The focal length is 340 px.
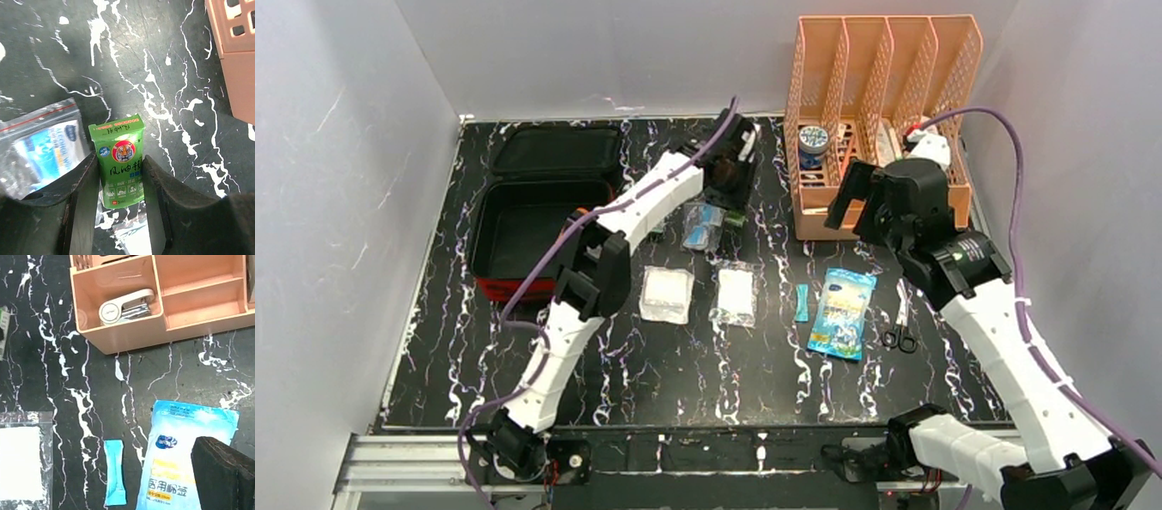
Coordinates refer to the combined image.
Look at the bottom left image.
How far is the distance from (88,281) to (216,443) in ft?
0.890

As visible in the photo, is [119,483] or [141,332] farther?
[119,483]

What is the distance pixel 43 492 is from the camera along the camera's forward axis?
0.398 m

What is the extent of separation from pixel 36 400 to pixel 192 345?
7.96 inches

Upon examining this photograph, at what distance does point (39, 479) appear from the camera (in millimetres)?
401

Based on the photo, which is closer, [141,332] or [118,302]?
[141,332]

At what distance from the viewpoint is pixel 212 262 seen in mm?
358

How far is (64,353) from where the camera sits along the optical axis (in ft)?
1.395

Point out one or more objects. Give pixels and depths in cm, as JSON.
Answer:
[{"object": "thin teal sachet", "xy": [113, 471], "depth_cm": 38.3}, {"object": "pink rack", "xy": [196, 324], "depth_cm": 35.5}, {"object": "blue pouch", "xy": [184, 487], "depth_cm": 35.5}]

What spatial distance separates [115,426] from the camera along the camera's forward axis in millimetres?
396

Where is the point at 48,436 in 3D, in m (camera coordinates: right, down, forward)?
(-0.097, 0.067, 0.409)

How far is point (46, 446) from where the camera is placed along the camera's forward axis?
1.335ft

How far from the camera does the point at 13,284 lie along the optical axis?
45.8 cm

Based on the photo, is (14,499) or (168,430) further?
(14,499)

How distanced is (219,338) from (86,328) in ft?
0.493

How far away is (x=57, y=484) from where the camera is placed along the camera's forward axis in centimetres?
39.9

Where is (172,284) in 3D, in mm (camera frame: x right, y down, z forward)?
(51, -111, 393)

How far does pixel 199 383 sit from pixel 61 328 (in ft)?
0.608
